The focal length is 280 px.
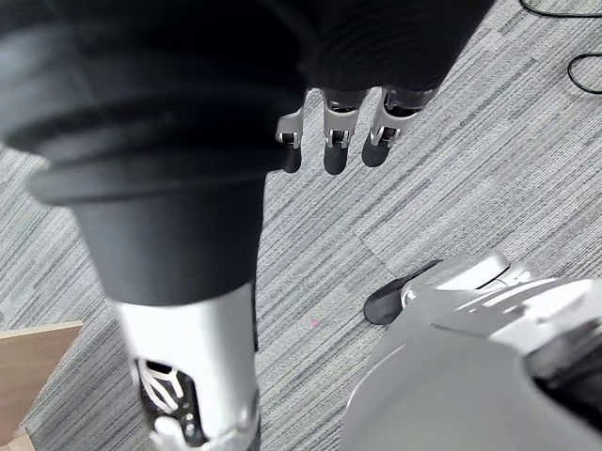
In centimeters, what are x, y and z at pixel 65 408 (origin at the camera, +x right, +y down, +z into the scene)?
(-61.8, 46.9, 75.8)

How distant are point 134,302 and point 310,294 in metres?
0.590

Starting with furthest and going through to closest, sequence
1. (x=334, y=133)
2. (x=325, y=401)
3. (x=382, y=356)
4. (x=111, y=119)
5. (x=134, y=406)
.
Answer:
1. (x=134, y=406)
2. (x=325, y=401)
3. (x=382, y=356)
4. (x=334, y=133)
5. (x=111, y=119)

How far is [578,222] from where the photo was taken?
0.515 metres

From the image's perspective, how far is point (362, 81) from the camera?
0.063 meters

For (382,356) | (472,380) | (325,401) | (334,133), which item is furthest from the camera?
(325,401)

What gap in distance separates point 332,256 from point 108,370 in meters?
0.651

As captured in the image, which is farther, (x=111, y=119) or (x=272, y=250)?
(x=272, y=250)

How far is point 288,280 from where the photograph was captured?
63.7 centimetres

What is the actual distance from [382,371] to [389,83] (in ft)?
0.498

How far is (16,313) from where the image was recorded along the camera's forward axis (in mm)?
838

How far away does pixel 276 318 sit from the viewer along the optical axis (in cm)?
63.7

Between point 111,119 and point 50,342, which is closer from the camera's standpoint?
point 111,119

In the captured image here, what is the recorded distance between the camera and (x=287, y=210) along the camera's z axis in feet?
2.147

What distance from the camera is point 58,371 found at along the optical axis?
2.547ft

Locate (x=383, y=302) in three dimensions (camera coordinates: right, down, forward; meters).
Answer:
(0.181, 0.131, 0.564)

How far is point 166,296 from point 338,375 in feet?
2.059

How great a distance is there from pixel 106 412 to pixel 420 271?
844 millimetres

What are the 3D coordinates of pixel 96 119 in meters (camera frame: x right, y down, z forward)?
(-0.023, -0.014, 0.033)

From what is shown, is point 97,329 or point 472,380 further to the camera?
point 97,329

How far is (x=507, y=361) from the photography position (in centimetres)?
10.7

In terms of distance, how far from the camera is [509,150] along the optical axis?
553 mm

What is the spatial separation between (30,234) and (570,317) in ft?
3.874
